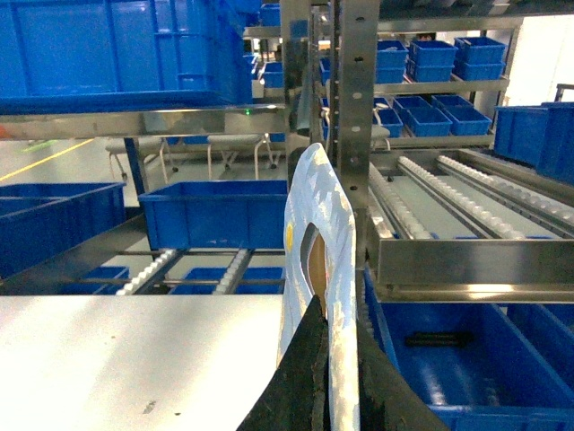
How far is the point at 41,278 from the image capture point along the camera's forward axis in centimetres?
86.8

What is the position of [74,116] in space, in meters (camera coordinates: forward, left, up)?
(0.521, 0.322, 0.155)

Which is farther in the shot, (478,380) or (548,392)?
(478,380)

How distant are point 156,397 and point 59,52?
1.644ft

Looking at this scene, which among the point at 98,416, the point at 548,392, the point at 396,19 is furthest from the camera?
the point at 396,19

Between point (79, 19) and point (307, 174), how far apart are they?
0.54m

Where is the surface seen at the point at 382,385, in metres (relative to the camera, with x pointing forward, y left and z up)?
(0.066, -0.016, -0.030)

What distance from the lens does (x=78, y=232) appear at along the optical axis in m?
1.13

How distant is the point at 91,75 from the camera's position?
0.51 metres

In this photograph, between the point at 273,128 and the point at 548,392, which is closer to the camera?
the point at 273,128

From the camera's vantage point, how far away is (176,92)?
506 mm

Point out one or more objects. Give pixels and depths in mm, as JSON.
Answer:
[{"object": "conveyor", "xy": [448, 193], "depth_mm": 852}, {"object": "white bag", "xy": [318, 269], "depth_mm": 120}]

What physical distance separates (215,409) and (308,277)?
16.43 inches

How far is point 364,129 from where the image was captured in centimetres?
55.9

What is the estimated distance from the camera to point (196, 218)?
108.7 cm

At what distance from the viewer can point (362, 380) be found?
0.223 feet

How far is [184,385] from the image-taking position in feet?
1.63

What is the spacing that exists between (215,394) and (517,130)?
115.6cm
